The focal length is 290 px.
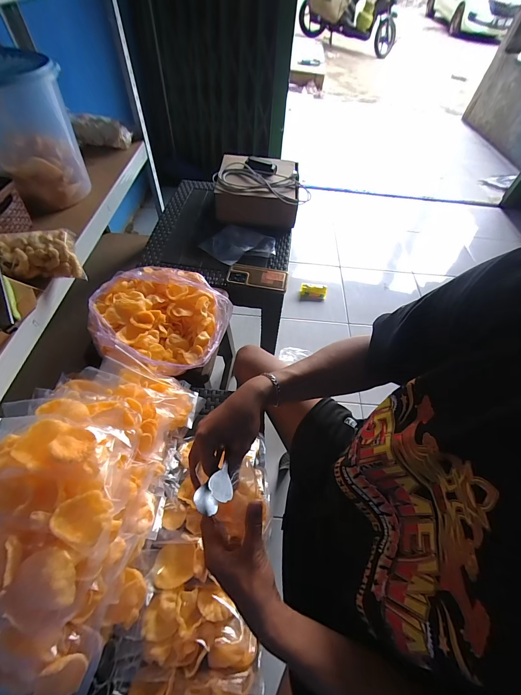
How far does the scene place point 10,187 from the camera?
1.913 ft

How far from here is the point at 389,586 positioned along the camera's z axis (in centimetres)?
27.4

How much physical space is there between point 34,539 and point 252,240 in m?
0.819

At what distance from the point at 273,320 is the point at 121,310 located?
17.42 inches

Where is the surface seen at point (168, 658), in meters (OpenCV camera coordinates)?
(-0.119, 0.404, 0.384)

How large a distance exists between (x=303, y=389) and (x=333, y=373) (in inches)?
1.92

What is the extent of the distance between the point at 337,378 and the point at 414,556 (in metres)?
0.208

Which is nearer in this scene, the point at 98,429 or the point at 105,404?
the point at 98,429

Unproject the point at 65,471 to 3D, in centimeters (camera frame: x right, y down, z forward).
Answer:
(-22.5, 14.3, 33.9)

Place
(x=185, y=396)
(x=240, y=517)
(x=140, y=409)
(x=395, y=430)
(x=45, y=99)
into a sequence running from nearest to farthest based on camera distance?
(x=395, y=430) → (x=240, y=517) → (x=140, y=409) → (x=185, y=396) → (x=45, y=99)

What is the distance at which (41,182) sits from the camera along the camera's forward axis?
64.2 centimetres

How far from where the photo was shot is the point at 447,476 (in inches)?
9.53

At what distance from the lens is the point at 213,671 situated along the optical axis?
14.83 inches

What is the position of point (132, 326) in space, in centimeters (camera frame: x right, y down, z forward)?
(-25.7, -4.3, 59.3)

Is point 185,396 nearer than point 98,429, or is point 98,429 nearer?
point 98,429

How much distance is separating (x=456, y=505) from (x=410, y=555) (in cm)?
8.8

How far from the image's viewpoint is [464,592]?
210mm

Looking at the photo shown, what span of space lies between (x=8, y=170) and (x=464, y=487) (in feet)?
2.973

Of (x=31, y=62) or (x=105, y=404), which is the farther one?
(x=31, y=62)

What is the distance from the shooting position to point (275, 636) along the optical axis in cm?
30.5

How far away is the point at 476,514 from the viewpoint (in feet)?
0.695

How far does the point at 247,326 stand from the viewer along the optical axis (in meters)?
1.376

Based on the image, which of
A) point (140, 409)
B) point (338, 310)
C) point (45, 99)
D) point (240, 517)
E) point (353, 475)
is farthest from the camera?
point (338, 310)
